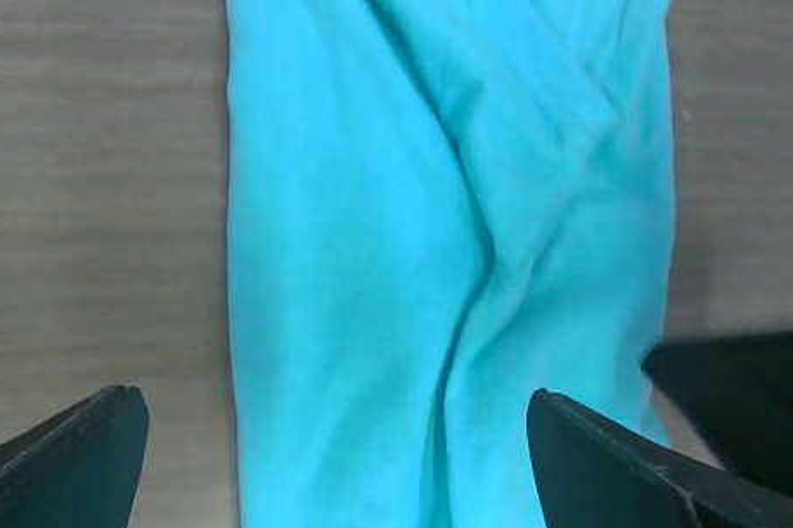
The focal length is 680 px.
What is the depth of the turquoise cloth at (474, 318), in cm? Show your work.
Actual size ≈ 17.0 cm
Endpoints: (231, 318), (662, 318)
Apparent size = 662 − 231 = 431 px
Depth = focal length × actual size ÷ apparent size = 680 × 17.0 ÷ 431 = 26.8 cm
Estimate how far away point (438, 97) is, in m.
0.248
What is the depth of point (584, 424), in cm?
11.7
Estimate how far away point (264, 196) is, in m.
0.238
